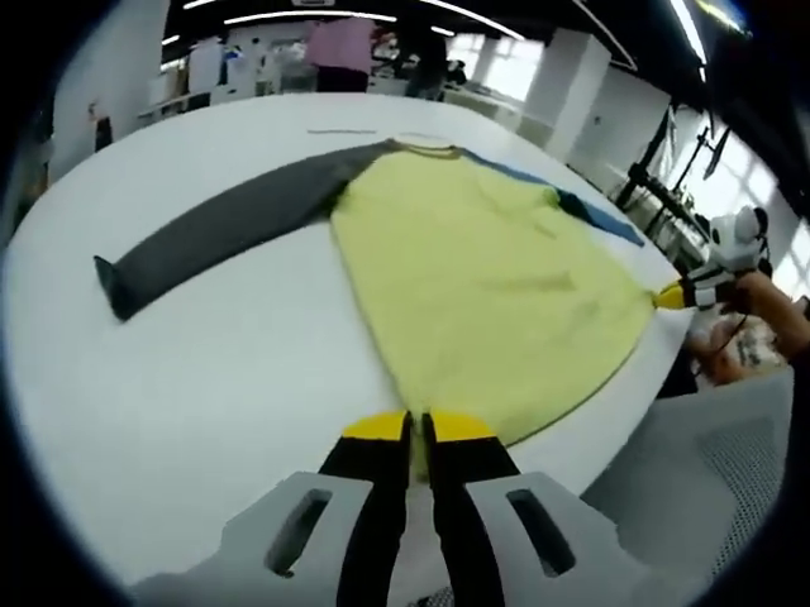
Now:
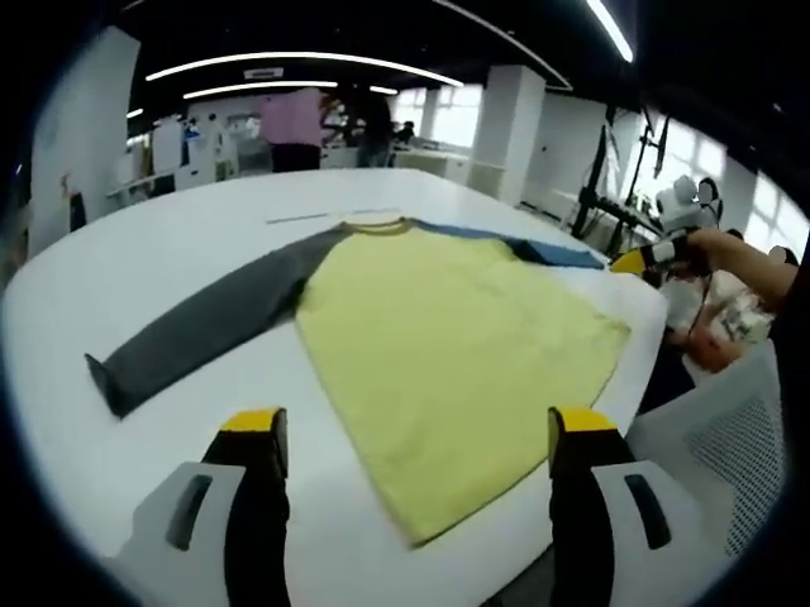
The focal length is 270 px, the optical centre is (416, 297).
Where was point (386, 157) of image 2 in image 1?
[436, 93]
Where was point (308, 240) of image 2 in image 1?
[352, 150]
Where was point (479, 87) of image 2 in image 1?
[540, 45]
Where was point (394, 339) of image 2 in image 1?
[433, 255]
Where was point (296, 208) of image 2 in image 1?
[341, 122]
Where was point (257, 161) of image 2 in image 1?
[300, 83]
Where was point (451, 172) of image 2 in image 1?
[501, 119]
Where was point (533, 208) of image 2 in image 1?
[578, 173]
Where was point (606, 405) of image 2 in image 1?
[628, 375]
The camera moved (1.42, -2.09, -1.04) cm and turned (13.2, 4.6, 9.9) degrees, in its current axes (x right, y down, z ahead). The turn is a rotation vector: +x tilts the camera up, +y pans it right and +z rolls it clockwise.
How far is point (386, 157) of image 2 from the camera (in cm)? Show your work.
Match in image 1: (436, 93)
Lens distortion: too large to triangulate
Estimated depth ≈ 204.4 cm
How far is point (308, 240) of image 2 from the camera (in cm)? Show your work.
Match in image 1: (352, 150)
Lens distortion: too large to triangulate
Estimated depth ≈ 37.1 cm
